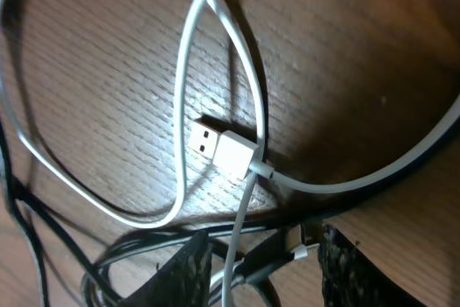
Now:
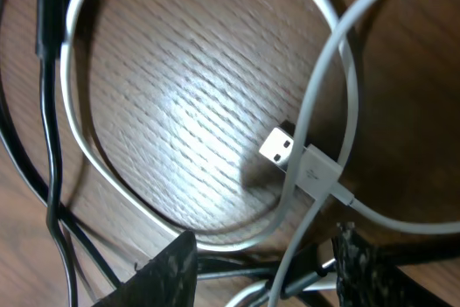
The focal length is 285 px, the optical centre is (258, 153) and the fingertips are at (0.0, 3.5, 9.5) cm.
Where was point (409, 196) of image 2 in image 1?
[319, 159]
